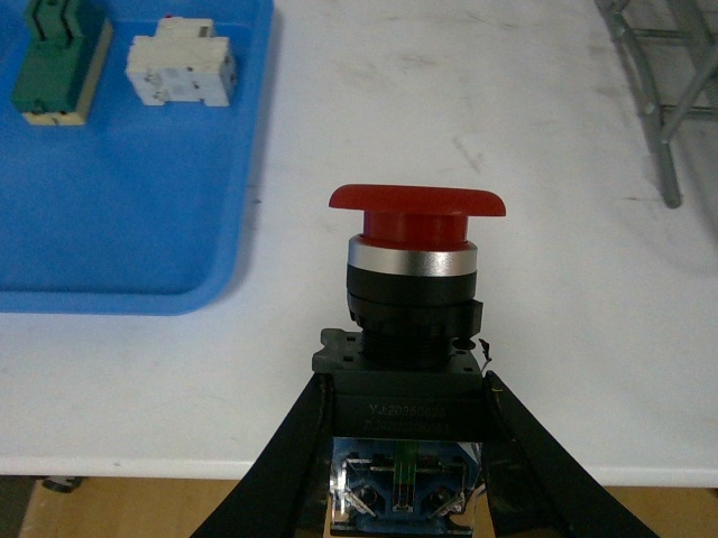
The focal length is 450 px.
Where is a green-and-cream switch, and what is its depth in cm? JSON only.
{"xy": [56, 62], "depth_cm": 35.7}
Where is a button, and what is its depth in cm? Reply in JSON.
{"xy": [412, 280], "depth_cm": 8.9}
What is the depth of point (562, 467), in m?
0.071
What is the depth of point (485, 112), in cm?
39.0
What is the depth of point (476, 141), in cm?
37.5
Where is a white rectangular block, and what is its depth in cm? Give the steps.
Position in the image: (180, 70)
Endpoints: (127, 60), (234, 62)
Apparent size = sqrt((234 - 127)**2 + (62 - 60)**2) = 107 px
Real size ~ 8.3 cm
Distance = focal length * real size / apparent size = 450 * 8.3 / 107 = 34.9 cm
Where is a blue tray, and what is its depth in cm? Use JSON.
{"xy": [135, 224], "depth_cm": 32.9}
